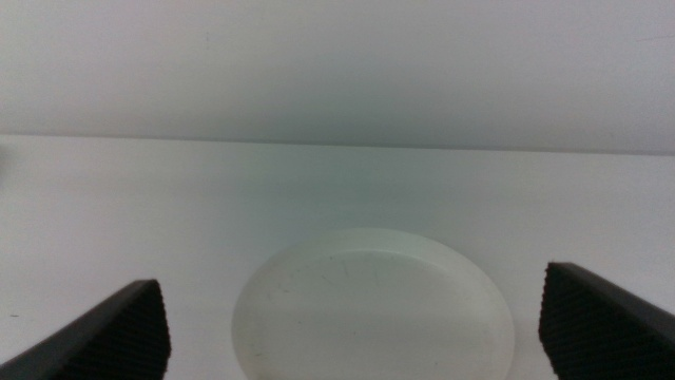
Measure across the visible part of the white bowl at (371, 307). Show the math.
Physical span ≈ 19.4 cm
Edges: (236, 304), (506, 304)
Span in the image = 506 − 236 = 270 px
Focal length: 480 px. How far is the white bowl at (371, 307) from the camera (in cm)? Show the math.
Depth = focal length × physical span / span in the image = 480 × 19.4 / 270 = 34.5 cm
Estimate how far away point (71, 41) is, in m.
0.606
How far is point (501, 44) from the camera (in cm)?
58.3
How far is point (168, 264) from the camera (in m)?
0.387
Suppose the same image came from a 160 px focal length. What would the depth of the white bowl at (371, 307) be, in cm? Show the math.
Depth = focal length × physical span / span in the image = 160 × 19.4 / 270 = 11.5 cm
